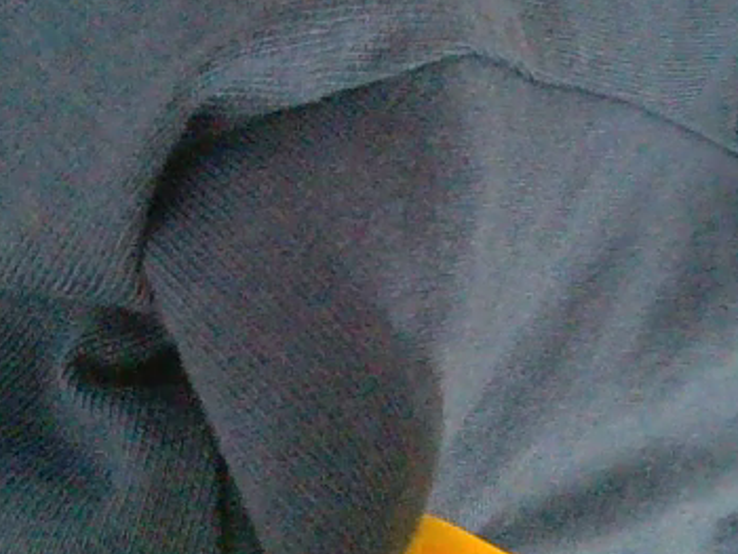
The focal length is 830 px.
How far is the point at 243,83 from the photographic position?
0.067 meters

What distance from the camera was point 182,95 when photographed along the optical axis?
0.211 ft

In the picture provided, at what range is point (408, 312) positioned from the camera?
7.3cm

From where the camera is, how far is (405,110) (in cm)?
7.8

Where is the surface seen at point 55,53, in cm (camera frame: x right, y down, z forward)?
(-2.6, -1.8, 6.7)

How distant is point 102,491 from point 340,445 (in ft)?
0.067

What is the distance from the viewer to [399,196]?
7.6 cm

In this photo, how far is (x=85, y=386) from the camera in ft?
0.224

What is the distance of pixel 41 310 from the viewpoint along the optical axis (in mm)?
68

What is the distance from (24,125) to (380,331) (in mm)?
34

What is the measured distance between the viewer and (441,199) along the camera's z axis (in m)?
0.079

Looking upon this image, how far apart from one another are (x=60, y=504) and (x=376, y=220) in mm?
36

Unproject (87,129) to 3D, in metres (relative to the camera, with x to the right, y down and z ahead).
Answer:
(-0.022, -0.012, 0.065)

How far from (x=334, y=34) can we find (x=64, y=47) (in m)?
0.022

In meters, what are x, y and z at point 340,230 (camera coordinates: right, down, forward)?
(-0.002, -0.004, 0.071)

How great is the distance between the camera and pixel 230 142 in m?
0.070

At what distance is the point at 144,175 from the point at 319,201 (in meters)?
0.015

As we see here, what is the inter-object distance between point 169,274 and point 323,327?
0.043 feet
